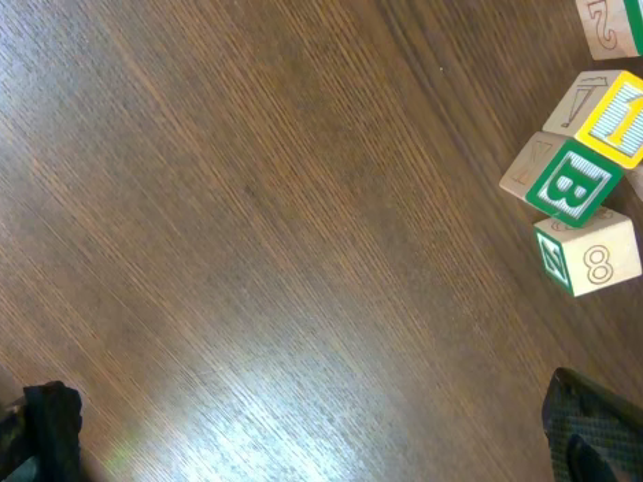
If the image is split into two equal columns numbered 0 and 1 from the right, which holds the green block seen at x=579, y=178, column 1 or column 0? Column 0.
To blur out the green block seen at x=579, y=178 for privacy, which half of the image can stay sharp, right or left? Left.
